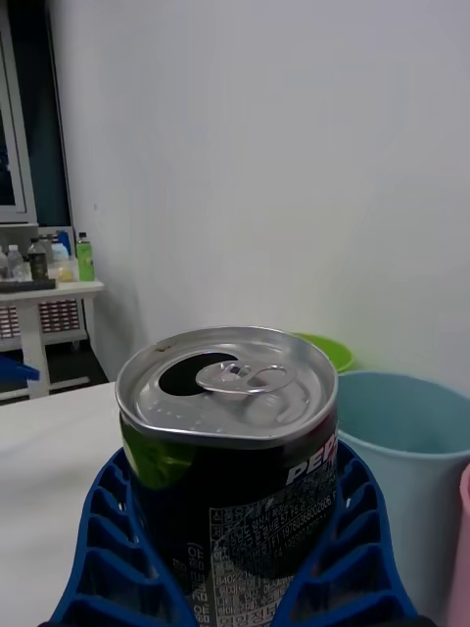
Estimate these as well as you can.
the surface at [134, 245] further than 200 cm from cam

Nope

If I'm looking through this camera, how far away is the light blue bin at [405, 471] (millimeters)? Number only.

301

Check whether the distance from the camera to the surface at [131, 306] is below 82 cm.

Nope

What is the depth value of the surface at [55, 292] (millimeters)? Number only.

1556

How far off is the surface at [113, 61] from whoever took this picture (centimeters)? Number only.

146.1

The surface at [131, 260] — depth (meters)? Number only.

1.613

